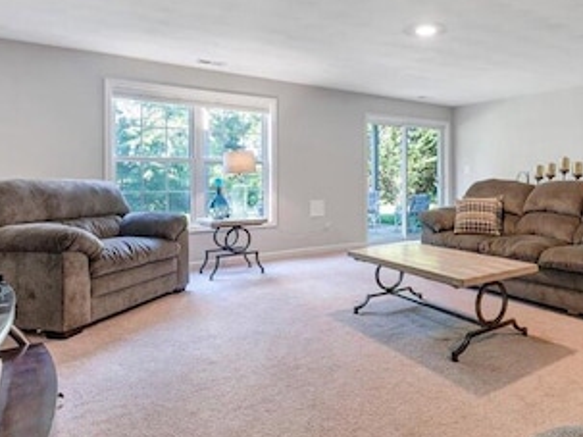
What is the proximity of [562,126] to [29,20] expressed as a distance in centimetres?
547

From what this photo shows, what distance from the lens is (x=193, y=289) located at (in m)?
4.38

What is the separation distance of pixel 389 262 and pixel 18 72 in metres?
3.61

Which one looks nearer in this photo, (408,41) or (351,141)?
(408,41)

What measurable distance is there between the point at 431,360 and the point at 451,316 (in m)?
0.80

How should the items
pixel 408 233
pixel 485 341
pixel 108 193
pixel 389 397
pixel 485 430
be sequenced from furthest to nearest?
pixel 408 233
pixel 108 193
pixel 485 341
pixel 389 397
pixel 485 430

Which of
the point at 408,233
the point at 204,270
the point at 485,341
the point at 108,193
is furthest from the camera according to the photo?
the point at 408,233

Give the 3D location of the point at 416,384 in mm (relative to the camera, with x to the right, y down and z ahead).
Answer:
(618, 785, 2239)

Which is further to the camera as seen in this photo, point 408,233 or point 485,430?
point 408,233

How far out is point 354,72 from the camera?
4.95m

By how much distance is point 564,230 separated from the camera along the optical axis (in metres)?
3.59

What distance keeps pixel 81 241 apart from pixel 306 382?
1732 mm

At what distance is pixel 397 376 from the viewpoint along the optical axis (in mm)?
2335

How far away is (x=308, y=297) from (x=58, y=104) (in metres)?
2.84

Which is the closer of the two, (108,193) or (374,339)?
(374,339)

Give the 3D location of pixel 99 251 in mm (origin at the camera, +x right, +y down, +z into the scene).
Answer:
(-1160, 190, 3343)

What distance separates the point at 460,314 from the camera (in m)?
2.93

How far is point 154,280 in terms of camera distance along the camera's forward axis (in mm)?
3981

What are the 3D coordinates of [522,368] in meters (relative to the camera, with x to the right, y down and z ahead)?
(1.19, 0.77, 2.29)

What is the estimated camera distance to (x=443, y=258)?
9.88 ft

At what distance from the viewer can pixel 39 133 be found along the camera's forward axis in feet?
15.2

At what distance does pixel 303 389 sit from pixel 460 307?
1.60 metres

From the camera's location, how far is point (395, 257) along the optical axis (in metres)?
3.17
